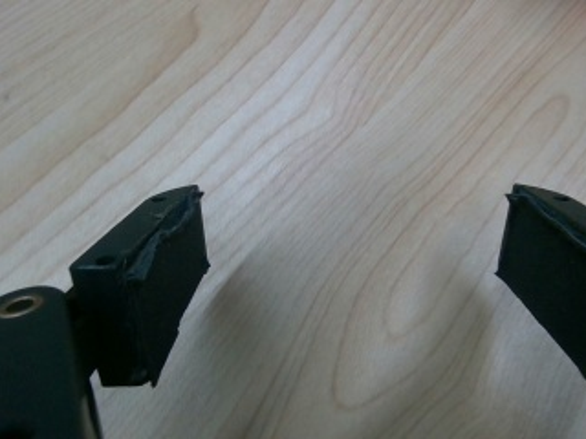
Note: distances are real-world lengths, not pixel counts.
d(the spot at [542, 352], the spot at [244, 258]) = 8.7cm
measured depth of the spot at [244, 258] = 11.8cm
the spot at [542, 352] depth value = 10.2cm
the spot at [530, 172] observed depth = 11.9cm
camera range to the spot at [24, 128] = 14.1cm
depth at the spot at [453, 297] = 10.9cm
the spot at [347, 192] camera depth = 12.2cm
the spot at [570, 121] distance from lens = 12.6cm
